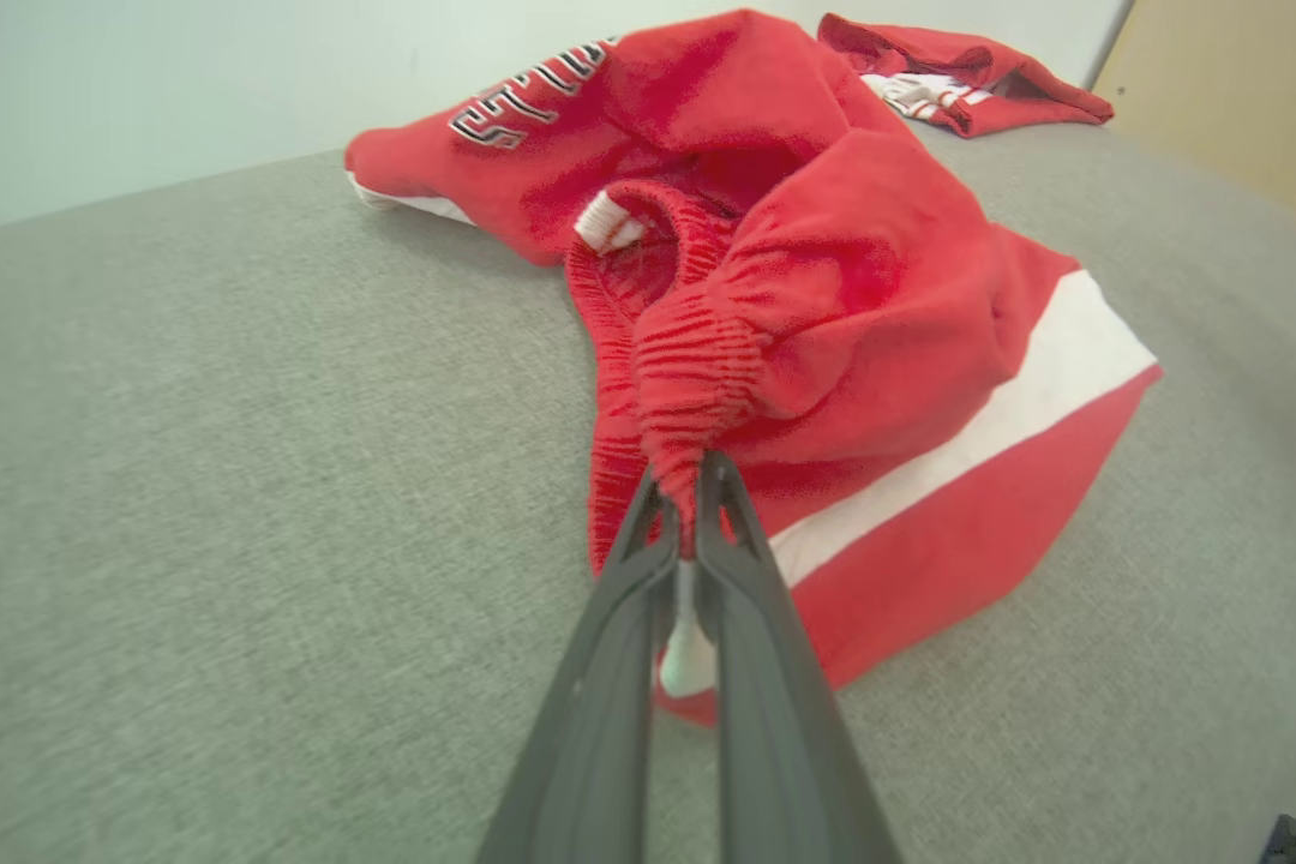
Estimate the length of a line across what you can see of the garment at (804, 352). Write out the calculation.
True size ≈ 19.7 cm
Opposite edges: (608, 39), (967, 613)
Size in the image = √((967 - 608)² + (613 - 39)²) = 677 px
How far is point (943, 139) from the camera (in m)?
0.38
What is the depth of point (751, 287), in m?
0.11
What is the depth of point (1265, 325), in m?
0.28
